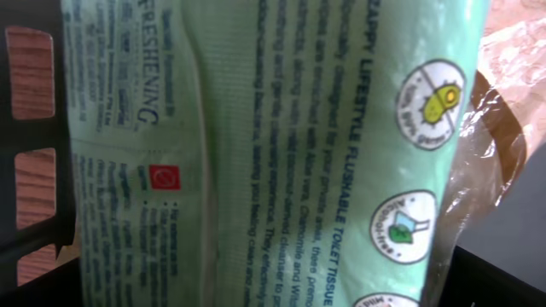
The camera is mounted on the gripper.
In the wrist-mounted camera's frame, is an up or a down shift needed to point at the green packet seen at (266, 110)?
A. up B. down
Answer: A
